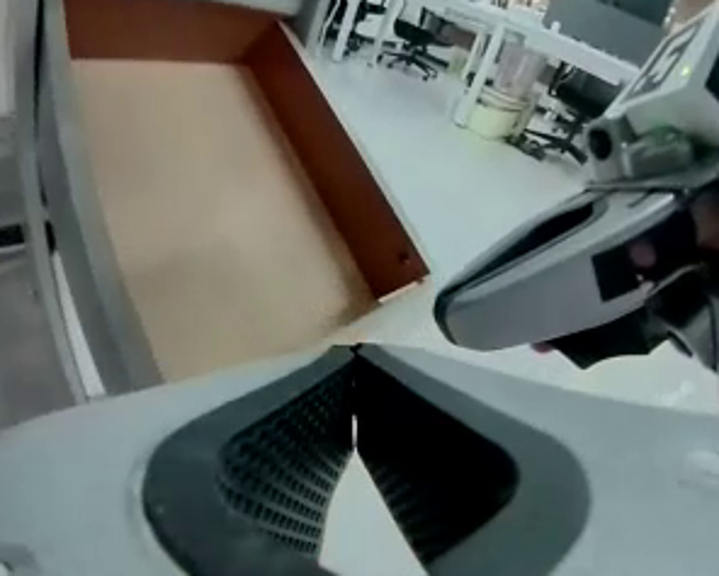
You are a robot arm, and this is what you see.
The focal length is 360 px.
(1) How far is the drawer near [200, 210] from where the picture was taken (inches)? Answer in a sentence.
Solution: In this image, the depth of the drawer near [200, 210] is roughly 8.8 inches.
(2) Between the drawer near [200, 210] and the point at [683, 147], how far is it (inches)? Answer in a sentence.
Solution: A string stretched from the point at [683, 147] to the drawer near [200, 210] would measure 10.3 inches.
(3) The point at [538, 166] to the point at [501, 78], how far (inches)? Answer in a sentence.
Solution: The Euclidean distance from the point at [538, 166] to the point at [501, 78] measures 24.8 inches.
